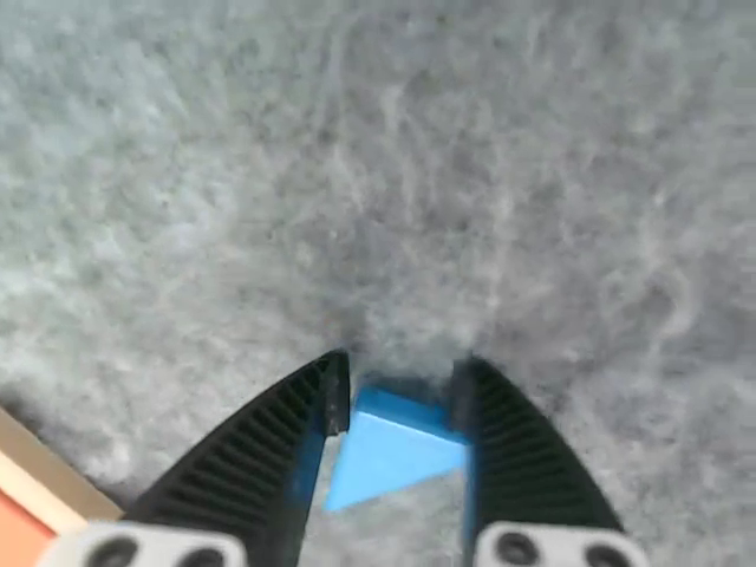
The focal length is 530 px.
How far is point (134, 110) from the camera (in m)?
0.099
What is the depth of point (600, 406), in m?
0.120
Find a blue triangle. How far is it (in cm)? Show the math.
Pixel: (390, 454)
Edges: (342, 446), (439, 475)
Apparent size = √((439 - 342)² + (475 - 446)²) = 101 px
Real size ≈ 2.3 cm
Depth = focal length × real size / apparent size = 530 × 2.3 / 101 = 12.1 cm
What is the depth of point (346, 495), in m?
0.126
